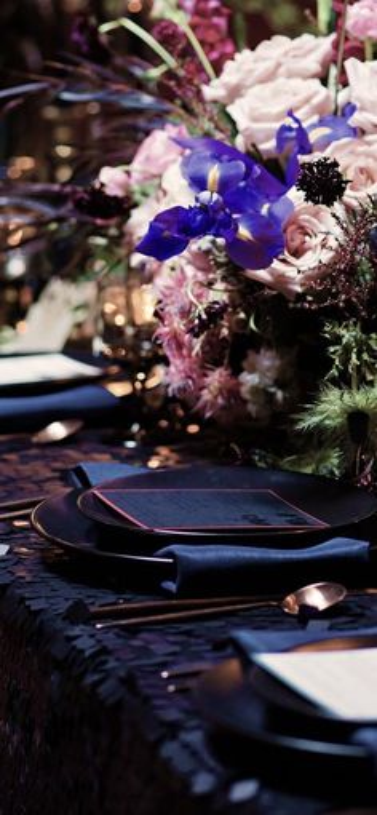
The estimated depth of the purple iris flower at [224, 208] from the camera is 162 centimeters.
The distance from the spot at [18, 307] to the purple iris flower at [224, 208] is 88 centimeters.
Seen from the camera, the menu card at [206, 508] lies at a depth of 151 centimeters.
